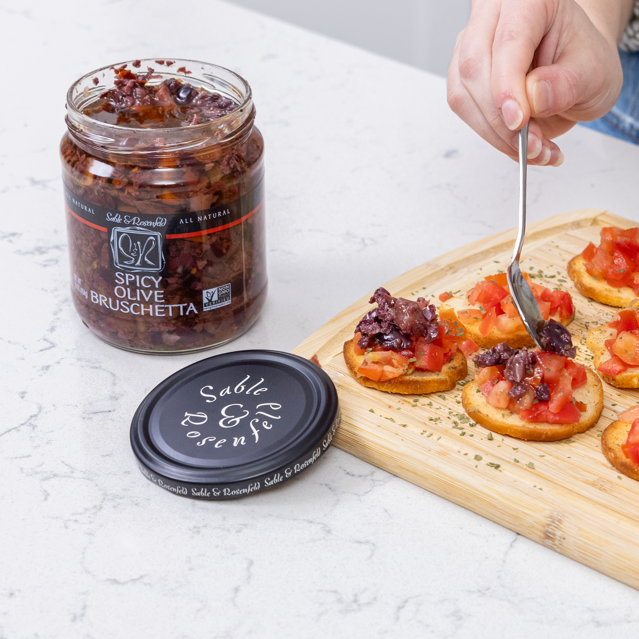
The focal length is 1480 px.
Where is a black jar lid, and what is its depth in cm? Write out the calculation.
Pixel: (235, 423)
Endpoints: (132, 450), (337, 397)
Size in the image = √((337 - 132)² + (450 - 397)²) = 212 px
Real size ≈ 8.2 cm
Distance = focal length × real size / size in the image = 1480 × 8.2 / 212 = 57.2 cm
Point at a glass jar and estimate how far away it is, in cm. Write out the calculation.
Pixel: (165, 205)
Endpoints: (152, 59), (174, 351)
Size in the image = √((174 - 152)² + (351 - 59)²) = 293 px
Real size ≈ 11.9 cm
Distance = focal length × real size / size in the image = 1480 × 11.9 / 293 = 60.1 cm
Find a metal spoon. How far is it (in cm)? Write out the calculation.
Pixel: (521, 286)
Endpoints: (519, 131), (544, 351)
Size in the image = √((544 - 519)² + (351 - 131)²) = 221 px
Real size ≈ 9.4 cm
Distance = focal length × real size / size in the image = 1480 × 9.4 / 221 = 63.0 cm
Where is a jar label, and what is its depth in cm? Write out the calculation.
Pixel: (157, 230)
Endpoints: (71, 215), (260, 207)
Size in the image = √((260 - 71)² + (215 - 207)²) = 189 px
Real size ≈ 7.5 cm
Distance = focal length × real size / size in the image = 1480 × 7.5 / 189 = 58.7 cm
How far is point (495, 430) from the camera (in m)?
0.590
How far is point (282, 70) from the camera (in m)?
0.911
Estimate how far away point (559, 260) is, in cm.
71.3
